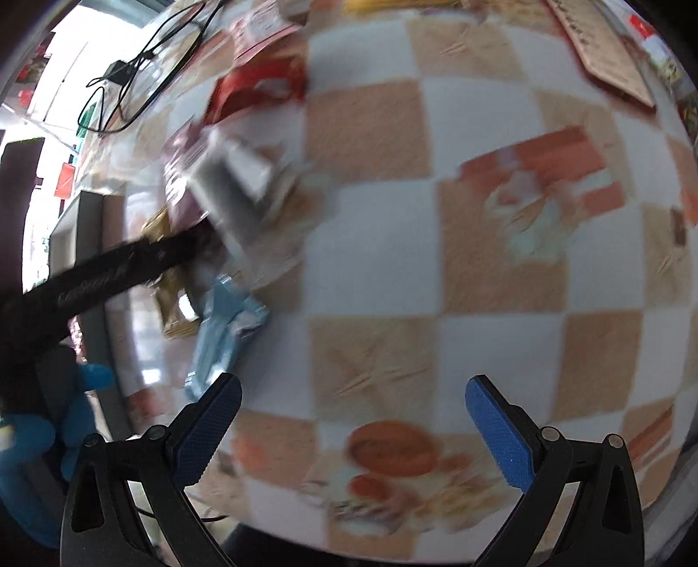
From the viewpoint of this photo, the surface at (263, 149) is 0.16 metres away.
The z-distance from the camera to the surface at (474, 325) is 0.13 metres.
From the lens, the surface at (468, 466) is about 0.14 metres away.
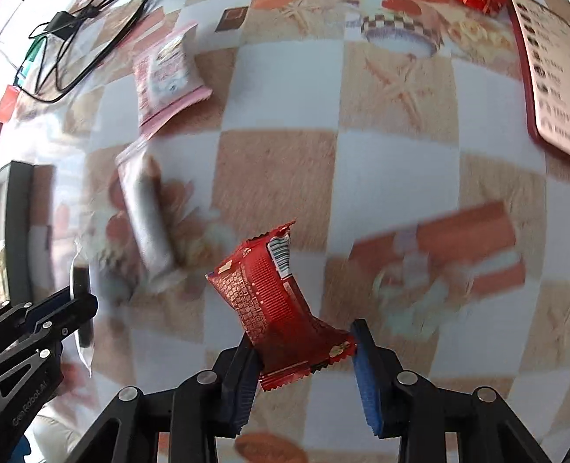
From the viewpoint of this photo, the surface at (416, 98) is 0.15 metres away.
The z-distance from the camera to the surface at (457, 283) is 0.15 metres.
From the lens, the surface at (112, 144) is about 0.21 metres away.
